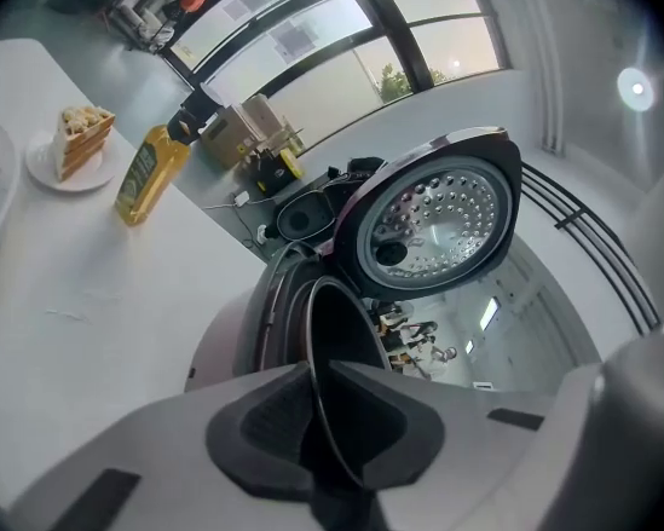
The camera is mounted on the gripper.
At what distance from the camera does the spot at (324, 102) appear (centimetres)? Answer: Roughly 194.2 cm.
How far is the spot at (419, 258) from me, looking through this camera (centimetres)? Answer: It's roughly 27.4 cm from the lens.
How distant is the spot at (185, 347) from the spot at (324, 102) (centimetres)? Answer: Around 285.2 cm, point to point.
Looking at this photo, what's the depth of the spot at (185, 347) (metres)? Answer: Looks like 0.186 m.
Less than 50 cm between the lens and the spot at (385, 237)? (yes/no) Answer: Yes.
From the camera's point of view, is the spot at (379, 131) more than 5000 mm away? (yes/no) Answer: No.
